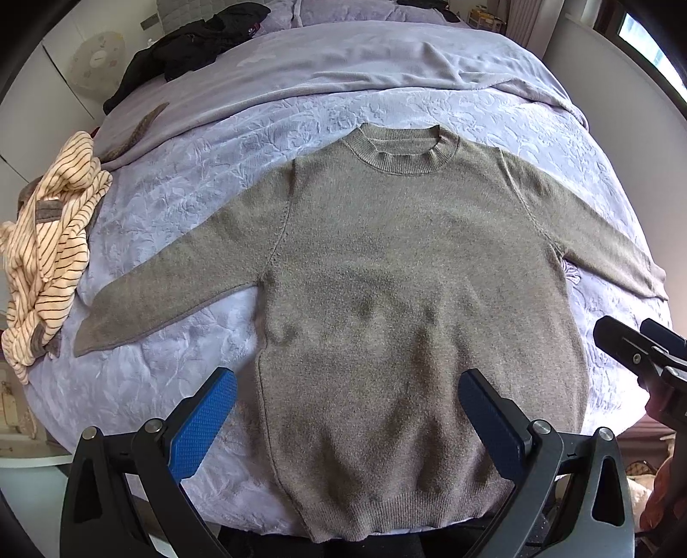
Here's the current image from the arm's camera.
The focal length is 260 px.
distance to the surface at column 445, row 266 minus distance to the surface at column 288, row 409: 0.05 meters.
the surface at column 122, row 309 observed depth: 0.31 meters.
the surface at column 121, row 234 distance from viewpoint: 0.37 meters.
